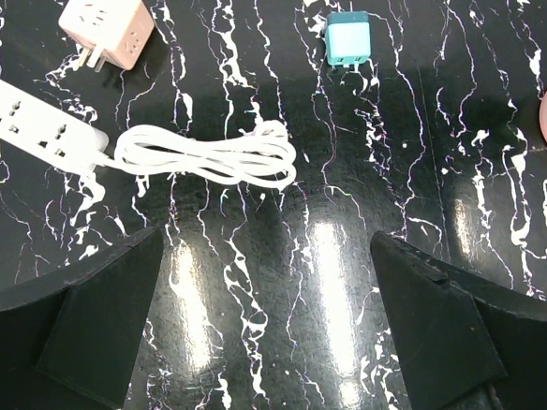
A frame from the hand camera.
<question>Fill the blank with left or right so the sentence is correct for the camera view: 'The gripper is not to the ___ of the pale pink adapter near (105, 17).'</question>
<answer>left</answer>
<question>Which vertical line of a 3x3 composition grid lies closer to the pale pink adapter: right or left?</question>
<answer>left</answer>
